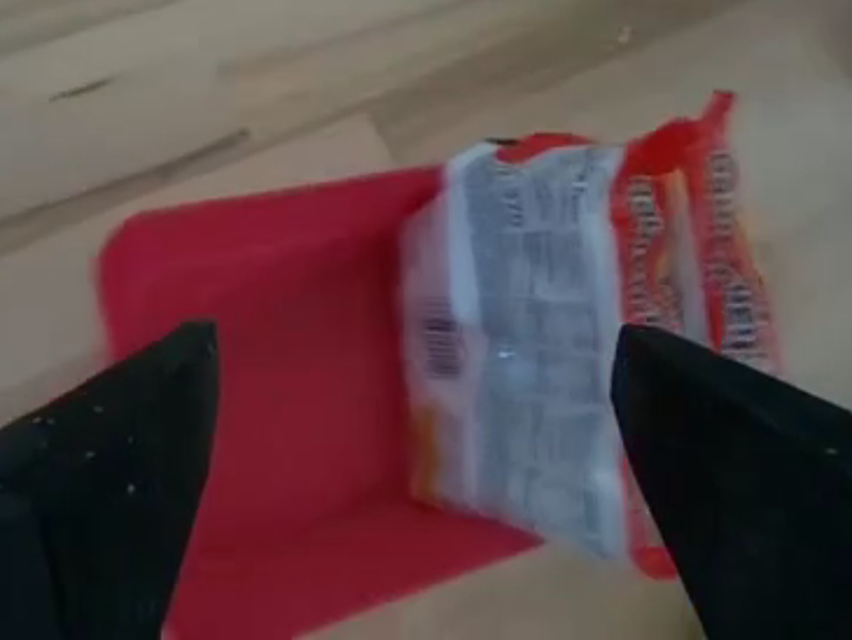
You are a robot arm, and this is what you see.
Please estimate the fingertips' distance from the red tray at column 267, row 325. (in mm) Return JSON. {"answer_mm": 186}
